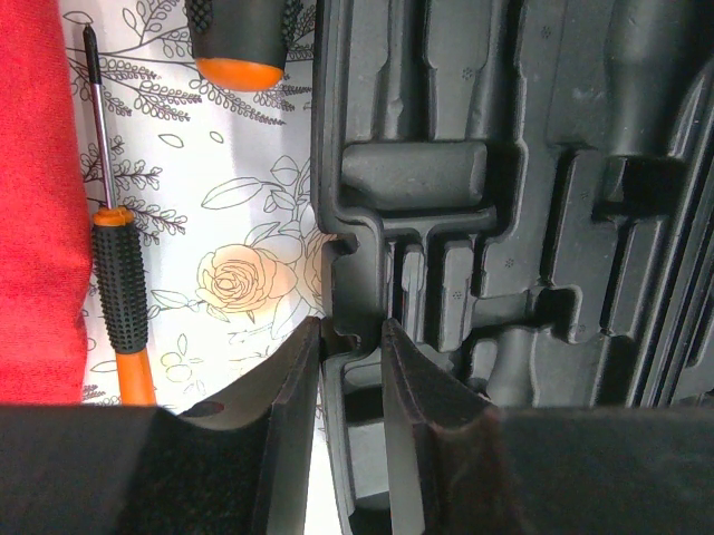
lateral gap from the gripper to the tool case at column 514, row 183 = Right by 56 millimeters
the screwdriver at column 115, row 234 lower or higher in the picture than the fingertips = Higher
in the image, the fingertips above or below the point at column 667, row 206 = Below
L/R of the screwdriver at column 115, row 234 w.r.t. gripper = Left
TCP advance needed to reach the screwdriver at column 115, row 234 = 7 millimeters
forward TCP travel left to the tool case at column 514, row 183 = 35 millimeters
